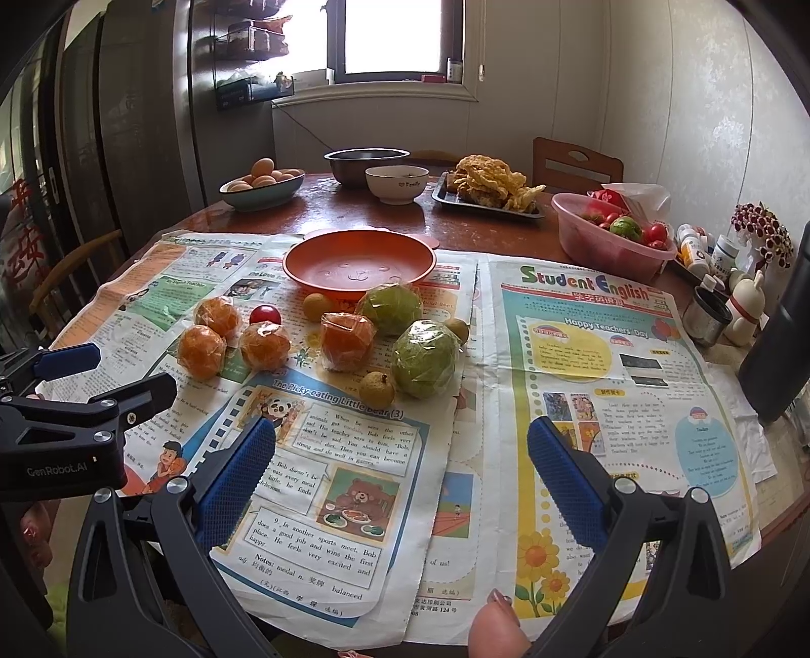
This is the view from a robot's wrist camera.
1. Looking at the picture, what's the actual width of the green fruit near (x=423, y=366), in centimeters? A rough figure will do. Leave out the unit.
4
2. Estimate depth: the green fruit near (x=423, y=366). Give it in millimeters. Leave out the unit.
191
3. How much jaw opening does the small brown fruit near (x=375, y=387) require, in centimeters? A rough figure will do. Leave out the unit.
2
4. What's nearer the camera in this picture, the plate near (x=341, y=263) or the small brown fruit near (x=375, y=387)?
small brown fruit
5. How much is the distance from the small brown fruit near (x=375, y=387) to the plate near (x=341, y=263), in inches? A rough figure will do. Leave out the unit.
8
